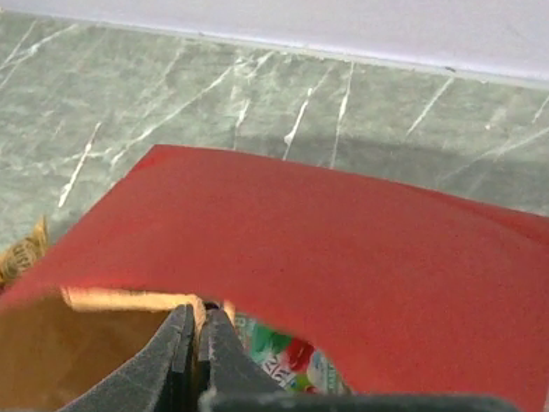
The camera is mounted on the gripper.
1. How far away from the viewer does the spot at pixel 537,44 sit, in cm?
About 46.8 centimetres.
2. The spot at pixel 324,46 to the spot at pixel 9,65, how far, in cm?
roughly 40.1 centimetres
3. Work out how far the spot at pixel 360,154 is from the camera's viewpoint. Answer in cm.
Estimated at 51.4 centimetres.
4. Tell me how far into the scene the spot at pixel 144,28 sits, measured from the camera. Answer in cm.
I'd say 64.0 centimetres.
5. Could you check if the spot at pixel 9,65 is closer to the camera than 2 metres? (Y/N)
Y.
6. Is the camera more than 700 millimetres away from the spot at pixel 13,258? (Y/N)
N.
